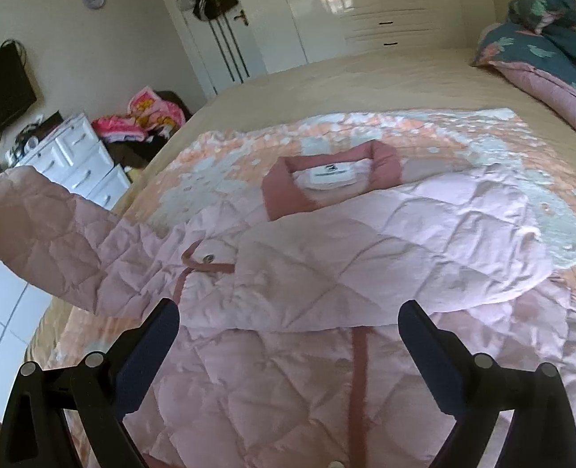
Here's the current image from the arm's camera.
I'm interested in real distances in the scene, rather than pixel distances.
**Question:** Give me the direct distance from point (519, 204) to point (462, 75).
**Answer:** About 34.0 inches, straight-line.

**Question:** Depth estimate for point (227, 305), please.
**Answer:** Close to 10.4 inches.

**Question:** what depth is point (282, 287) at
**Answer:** Around 10.4 inches.

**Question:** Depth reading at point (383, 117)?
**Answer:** Maybe 22.3 inches.

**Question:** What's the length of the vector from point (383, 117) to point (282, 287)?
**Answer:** Somewhere around 19.5 inches.

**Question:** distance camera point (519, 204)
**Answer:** That's 9.3 inches.

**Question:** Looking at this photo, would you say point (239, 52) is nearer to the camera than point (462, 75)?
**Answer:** Nope

